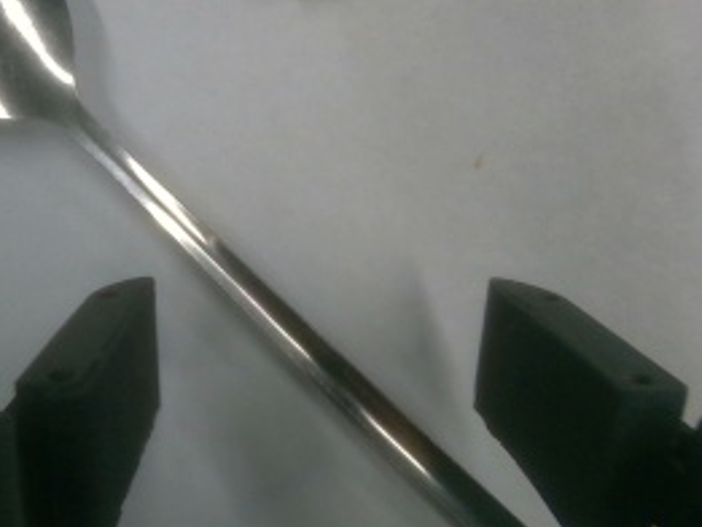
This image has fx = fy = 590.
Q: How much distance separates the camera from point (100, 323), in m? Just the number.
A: 0.074
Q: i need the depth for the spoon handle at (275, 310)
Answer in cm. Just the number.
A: 11.7
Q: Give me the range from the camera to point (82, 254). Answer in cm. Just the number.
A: 10.9
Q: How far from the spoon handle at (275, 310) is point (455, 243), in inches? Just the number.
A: 1.6
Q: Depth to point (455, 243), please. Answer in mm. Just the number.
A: 126
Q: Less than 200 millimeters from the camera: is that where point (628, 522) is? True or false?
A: True.
